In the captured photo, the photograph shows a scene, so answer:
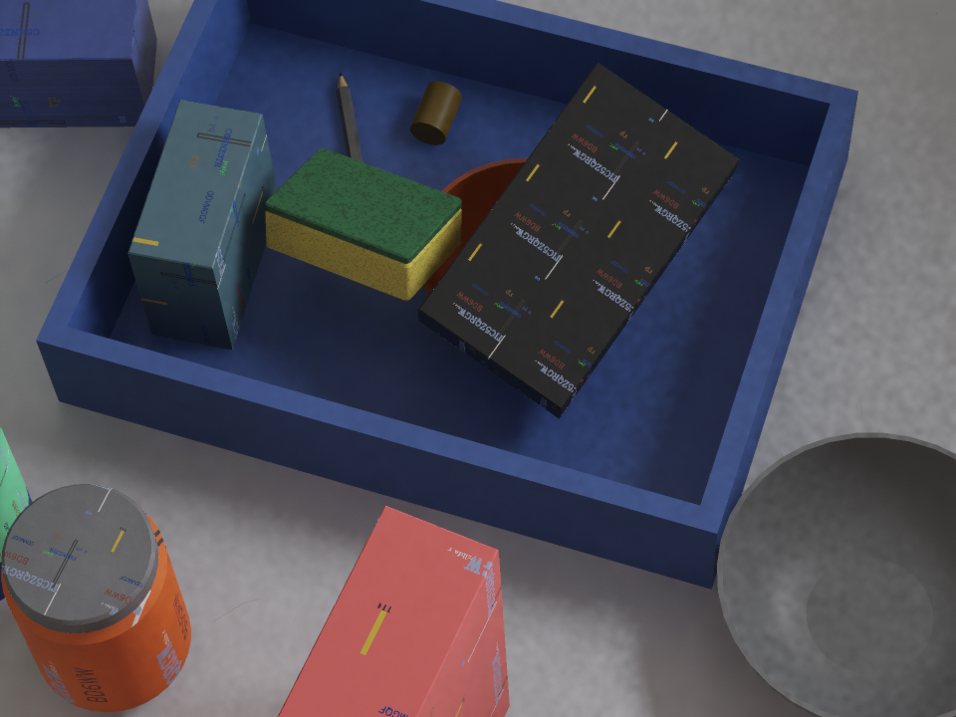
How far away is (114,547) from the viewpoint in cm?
140.3

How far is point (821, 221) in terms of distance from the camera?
1.569 m

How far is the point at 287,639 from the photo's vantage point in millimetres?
1508

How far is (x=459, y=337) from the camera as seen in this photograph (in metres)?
1.506

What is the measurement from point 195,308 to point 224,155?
90 millimetres

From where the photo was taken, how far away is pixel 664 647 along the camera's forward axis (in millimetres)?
1497

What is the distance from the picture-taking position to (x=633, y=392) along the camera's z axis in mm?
1571

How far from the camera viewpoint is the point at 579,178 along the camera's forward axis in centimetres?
152.3

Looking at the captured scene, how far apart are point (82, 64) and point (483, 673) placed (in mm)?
479

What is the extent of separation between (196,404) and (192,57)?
225mm

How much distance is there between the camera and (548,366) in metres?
1.504

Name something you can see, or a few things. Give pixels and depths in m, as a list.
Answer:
- box (204, 224): 1.523 m
- sponge (363, 223): 1.531 m

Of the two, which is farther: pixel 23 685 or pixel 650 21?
pixel 650 21

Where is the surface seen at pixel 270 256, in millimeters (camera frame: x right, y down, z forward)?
(-126, -62, 1624)

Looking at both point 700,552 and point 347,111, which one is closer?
point 700,552

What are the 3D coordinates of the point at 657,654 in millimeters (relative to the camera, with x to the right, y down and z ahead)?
(100, 165, 1495)

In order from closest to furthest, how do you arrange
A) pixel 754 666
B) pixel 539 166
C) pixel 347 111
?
pixel 754 666 < pixel 539 166 < pixel 347 111

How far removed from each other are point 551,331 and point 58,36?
362mm
